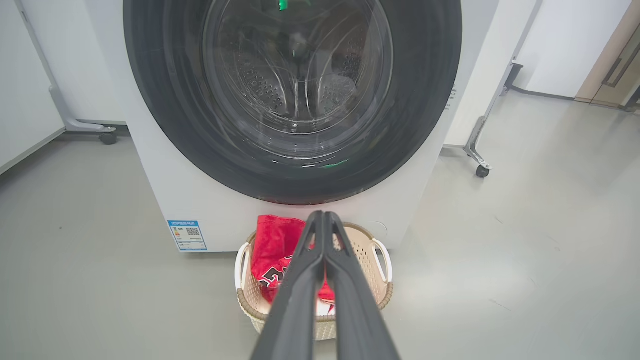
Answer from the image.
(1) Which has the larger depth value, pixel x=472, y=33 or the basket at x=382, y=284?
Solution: basket at x=382, y=284
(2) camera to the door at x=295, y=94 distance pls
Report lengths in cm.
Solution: 44.3
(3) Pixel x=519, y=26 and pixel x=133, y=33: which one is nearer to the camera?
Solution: pixel x=133, y=33
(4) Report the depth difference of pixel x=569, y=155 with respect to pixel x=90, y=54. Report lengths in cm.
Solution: 59.3
